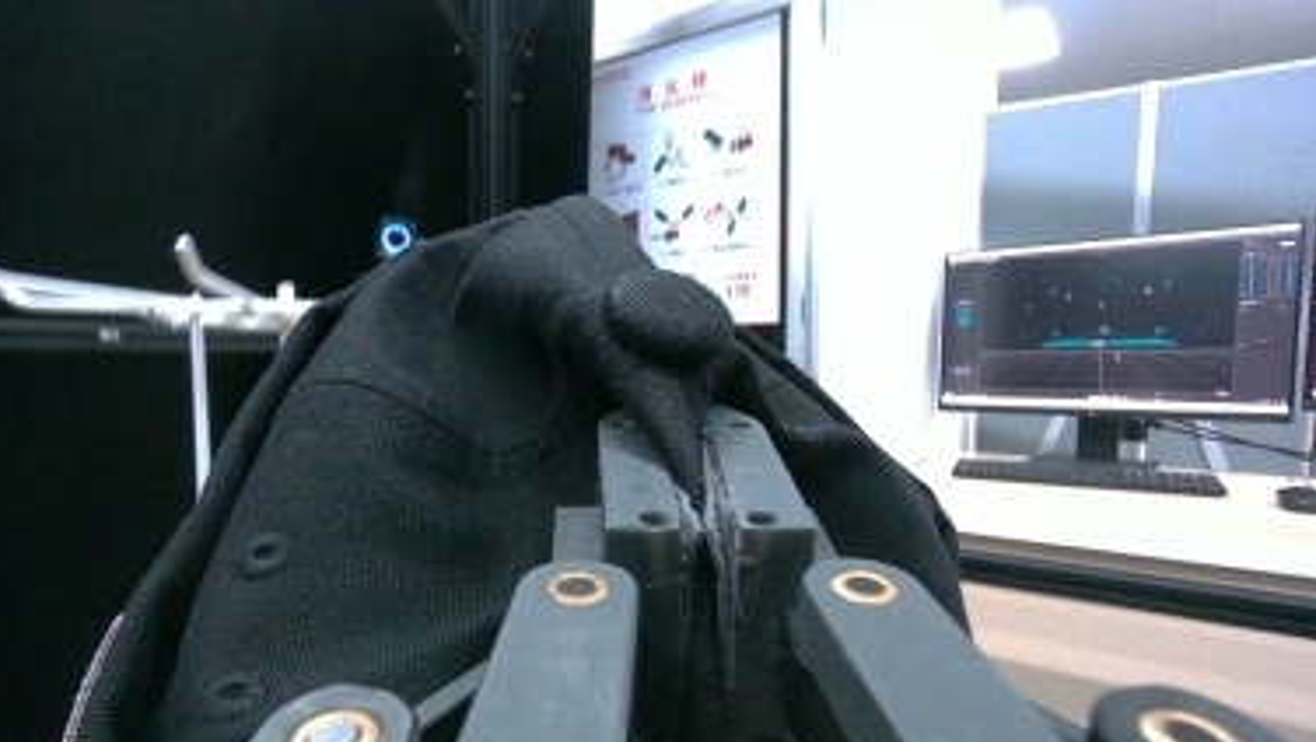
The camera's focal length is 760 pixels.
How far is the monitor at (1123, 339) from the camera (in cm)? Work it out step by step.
Real size ≈ 41.2 cm
Opposite edges: (1114, 238), (1133, 440)
Size in the image = √((1133 − 1114)² + (440 − 238)²) = 203 px
Distance = focal length × real size / size in the image = 760 × 41.2 / 203 = 154.2 cm
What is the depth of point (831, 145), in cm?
164.0
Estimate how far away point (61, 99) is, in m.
0.921
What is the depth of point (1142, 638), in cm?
91.0
